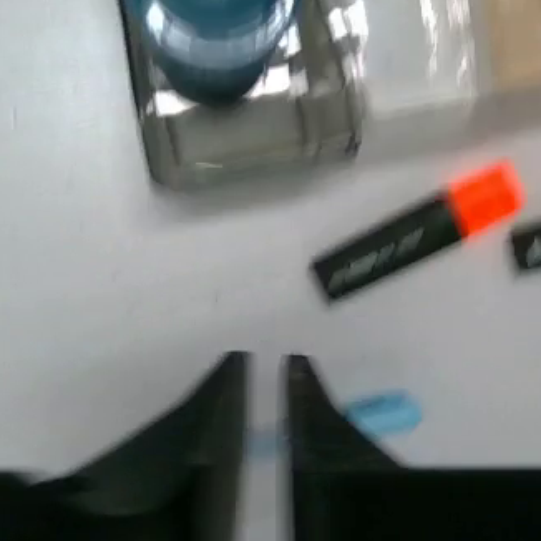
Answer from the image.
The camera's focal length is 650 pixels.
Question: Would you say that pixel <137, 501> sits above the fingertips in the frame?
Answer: No.

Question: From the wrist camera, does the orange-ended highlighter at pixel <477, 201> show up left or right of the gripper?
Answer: Right.

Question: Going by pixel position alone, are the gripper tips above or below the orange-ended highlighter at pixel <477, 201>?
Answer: Below.

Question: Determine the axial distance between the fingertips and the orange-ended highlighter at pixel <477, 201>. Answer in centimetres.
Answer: 14.5 centimetres.

